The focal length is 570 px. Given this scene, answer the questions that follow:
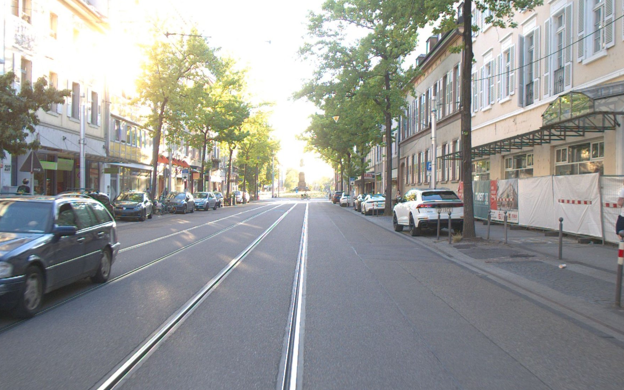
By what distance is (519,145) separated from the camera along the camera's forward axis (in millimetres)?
24502

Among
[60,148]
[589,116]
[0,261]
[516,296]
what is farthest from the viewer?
[60,148]

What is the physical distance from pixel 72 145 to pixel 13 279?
28542 millimetres

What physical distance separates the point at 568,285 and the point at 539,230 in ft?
40.1

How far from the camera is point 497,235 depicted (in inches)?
784

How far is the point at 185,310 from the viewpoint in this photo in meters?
7.44

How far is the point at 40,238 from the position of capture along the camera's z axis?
757 cm

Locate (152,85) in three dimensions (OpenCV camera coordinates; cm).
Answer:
(-953, -622, 3415)

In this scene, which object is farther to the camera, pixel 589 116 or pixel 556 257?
pixel 589 116

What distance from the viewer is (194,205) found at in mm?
42807

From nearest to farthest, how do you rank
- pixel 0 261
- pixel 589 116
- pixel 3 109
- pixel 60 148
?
pixel 0 261
pixel 589 116
pixel 3 109
pixel 60 148

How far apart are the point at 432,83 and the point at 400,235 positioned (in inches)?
979

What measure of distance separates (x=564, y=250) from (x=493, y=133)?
1587 cm

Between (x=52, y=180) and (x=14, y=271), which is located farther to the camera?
(x=52, y=180)

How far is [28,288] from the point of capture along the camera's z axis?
6848 mm

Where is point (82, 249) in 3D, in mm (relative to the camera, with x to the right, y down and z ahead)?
(-3346, 752, 8382)

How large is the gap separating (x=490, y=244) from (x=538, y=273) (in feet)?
18.2

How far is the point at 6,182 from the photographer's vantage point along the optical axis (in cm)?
2590

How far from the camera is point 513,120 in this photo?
25752mm

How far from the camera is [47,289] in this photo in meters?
7.29

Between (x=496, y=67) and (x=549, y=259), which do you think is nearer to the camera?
(x=549, y=259)

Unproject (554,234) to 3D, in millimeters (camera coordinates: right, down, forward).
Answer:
(8339, 1291, 19441)

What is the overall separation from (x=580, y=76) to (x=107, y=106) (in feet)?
98.8
